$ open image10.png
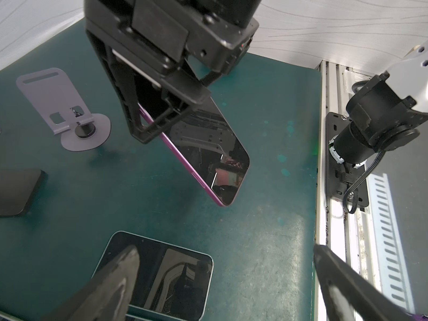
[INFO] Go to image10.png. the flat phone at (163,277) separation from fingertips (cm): 19
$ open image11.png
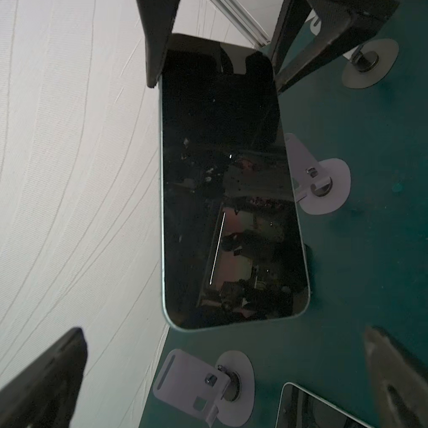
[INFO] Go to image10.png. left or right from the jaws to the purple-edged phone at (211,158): left
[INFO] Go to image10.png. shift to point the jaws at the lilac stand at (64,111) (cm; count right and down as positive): [-25, -2]
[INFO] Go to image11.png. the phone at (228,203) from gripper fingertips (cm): 6
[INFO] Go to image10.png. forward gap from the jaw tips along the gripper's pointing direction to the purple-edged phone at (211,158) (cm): 9
